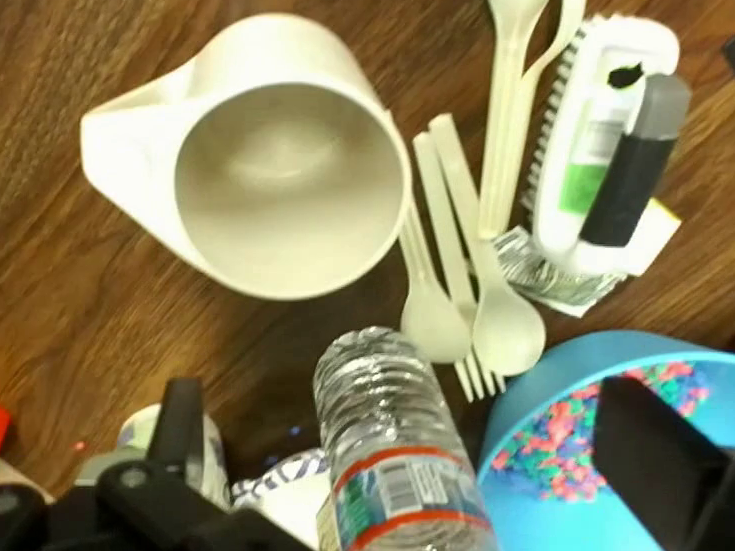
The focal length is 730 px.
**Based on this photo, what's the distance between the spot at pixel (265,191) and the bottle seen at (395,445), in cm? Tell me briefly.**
About 12.5cm.

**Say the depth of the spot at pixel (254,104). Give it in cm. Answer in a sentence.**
It's about 32.5cm away.

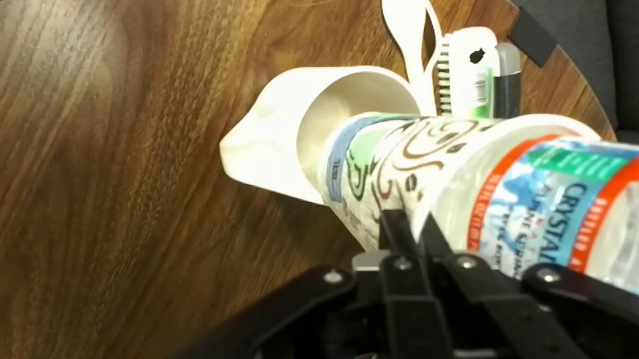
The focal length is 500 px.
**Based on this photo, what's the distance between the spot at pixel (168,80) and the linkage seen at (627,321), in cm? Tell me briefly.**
About 28.8cm.

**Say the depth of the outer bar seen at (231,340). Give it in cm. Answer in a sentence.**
It's about 9.7cm away.

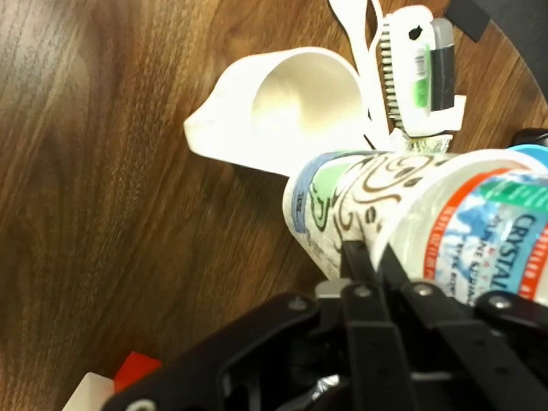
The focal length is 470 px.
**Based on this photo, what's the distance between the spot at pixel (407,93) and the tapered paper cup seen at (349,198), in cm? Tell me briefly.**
About 24.4cm.

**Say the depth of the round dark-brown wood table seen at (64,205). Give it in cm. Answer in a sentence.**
It's about 34.9cm away.

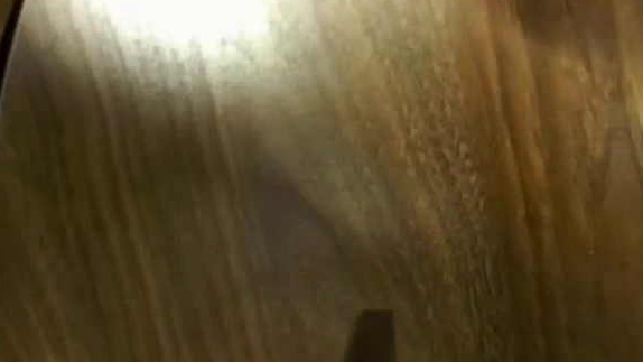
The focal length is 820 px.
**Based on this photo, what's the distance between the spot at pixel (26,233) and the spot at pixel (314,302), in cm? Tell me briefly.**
About 9.9cm.

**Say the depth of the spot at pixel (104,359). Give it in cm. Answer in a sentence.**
It's about 29.5cm away.

